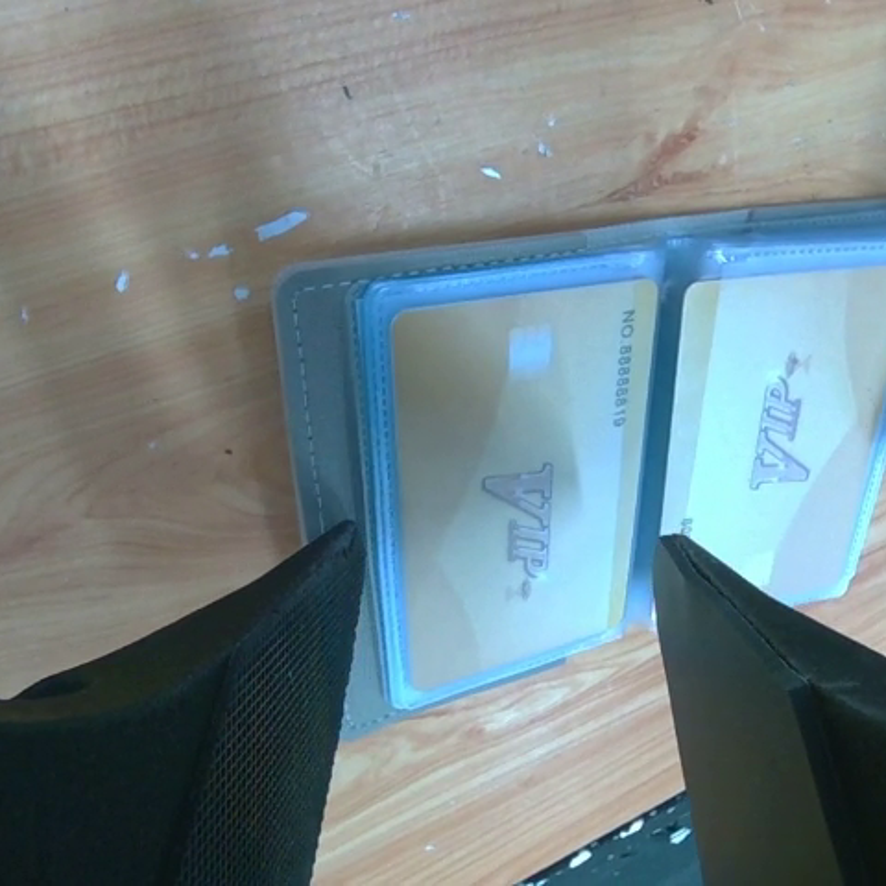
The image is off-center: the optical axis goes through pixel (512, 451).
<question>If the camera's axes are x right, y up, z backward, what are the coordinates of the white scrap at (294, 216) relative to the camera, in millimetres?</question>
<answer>(-36, 39, -132)</answer>
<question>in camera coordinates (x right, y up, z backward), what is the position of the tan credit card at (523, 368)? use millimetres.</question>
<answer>(2, 15, -147)</answer>
